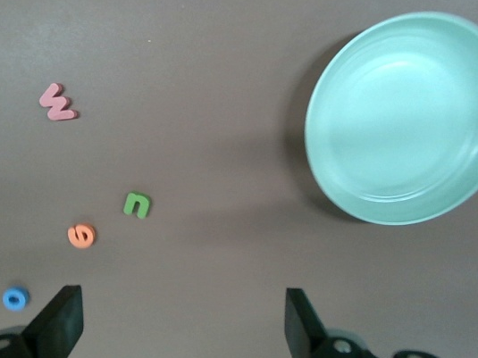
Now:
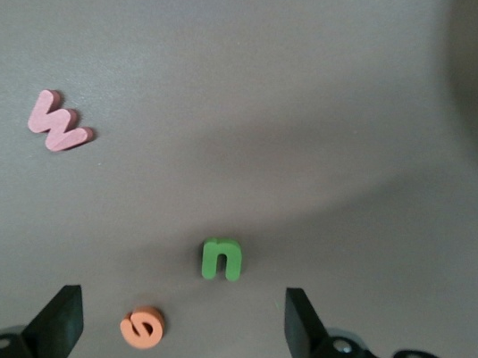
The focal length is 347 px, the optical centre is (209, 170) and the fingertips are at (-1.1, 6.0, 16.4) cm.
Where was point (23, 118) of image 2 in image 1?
[37, 96]
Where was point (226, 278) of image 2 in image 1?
[137, 216]
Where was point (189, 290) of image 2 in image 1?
[114, 218]
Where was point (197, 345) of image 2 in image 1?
[112, 252]
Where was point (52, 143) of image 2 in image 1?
[51, 114]
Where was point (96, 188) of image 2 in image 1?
[72, 147]
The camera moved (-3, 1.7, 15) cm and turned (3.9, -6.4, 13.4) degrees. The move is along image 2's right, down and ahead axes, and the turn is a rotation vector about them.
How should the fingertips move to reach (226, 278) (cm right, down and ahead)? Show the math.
Same point in image 1: (137, 216)
Lens distortion: small
With the camera's turn undone = (137, 216) rotated by (-3.9, 6.4, -13.4) degrees = (191, 250)
Disparity in x = 191 - 226 = -35 px
Pixels from centre = 191 - 209 = -18 px
Depth = (focal length * move right - pixels from centre * move ahead) / disparity = (347 * (-3) - (-18) * 15) / (-35) = (-1041 - (-270)) / (-35) = -771 / (-35) = 22.0 cm
Right of the camera = (x - centre x) * depth / focal length = (226 - 209) * 22.0 / 347 = 1.1 cm
Down from the camera = (y - centre y) * depth / focal length = (278 - 170) * 22.0 / 347 = 6.8 cm
Offset = (right, down, depth) - fingertips = (1.1, 6.8, 22.0) - (-1.1, 6.0, 16.4) = (2.2, 0.8, 5.6) cm
Is that point where the fingertips would close? no
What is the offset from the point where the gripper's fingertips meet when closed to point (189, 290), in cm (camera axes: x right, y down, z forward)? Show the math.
Same point in image 1: (114, 218)
Lens distortion: small
With the camera's turn undone = (114, 218) rotated by (-3.9, 6.4, -13.4) degrees = (169, 257)
Disparity in y = 257 - 290 = -33 px
Pixels from centre = 257 - 170 = 87 px
Depth = (focal length * move down - pixels from centre * move ahead) / disparity = (347 * 1.7 - 87 * 15) / (-33) = (589.9 - 1305) / (-33) = -715.1 / (-33) = 21.7 cm
Right of the camera = (x - centre x) * depth / focal length = (189 - 209) * 21.7 / 347 = -1.3 cm
Down from the camera = (y - centre y) * depth / focal length = (290 - 170) * 21.7 / 347 = 7.5 cm
Offset = (right, down, depth) - fingertips = (-1.3, 7.5, 21.7) - (-1.1, 6.0, 16.4) = (-0.2, 1.5, 5.3) cm
Is that point where the fingertips would close? no
